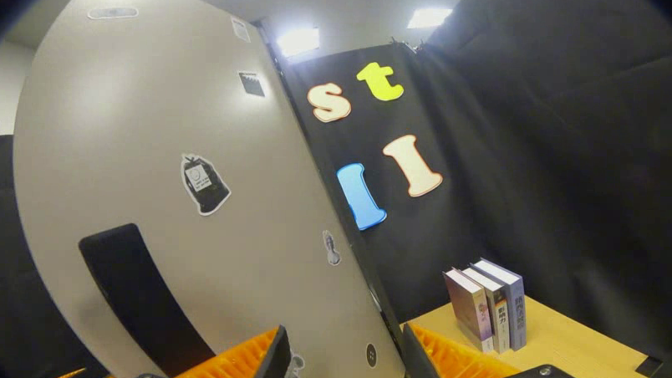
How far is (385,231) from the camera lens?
1.011 metres

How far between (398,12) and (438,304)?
289.9cm

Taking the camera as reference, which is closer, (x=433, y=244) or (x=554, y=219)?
(x=554, y=219)

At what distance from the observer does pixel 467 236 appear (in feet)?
3.235

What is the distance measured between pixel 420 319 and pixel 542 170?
716mm

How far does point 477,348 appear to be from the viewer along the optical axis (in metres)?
0.499

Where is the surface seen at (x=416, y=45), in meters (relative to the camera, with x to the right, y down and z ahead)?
(0.457, -0.956, 1.291)

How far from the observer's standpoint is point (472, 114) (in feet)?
3.183

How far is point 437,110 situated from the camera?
1118 mm

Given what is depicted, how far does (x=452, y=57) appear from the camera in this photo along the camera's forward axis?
974mm

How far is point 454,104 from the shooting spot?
1.053 meters

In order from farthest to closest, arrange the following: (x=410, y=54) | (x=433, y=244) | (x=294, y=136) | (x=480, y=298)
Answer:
(x=410, y=54)
(x=433, y=244)
(x=480, y=298)
(x=294, y=136)

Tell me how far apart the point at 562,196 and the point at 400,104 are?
2.736 feet

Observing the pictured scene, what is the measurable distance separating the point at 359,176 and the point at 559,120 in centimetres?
79.6

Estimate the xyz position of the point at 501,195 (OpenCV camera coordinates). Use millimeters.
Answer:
(646, 15, 896)

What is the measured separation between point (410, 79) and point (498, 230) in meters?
0.912

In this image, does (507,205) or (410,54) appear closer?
(507,205)

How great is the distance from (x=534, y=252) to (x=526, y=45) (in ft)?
2.771

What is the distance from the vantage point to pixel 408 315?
91.1cm

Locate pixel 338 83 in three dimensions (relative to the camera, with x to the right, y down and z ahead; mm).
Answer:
(12, -592, 1218)

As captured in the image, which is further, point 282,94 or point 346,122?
point 346,122

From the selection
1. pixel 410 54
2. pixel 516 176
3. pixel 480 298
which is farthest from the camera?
pixel 410 54

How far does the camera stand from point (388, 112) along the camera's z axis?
3.812 feet
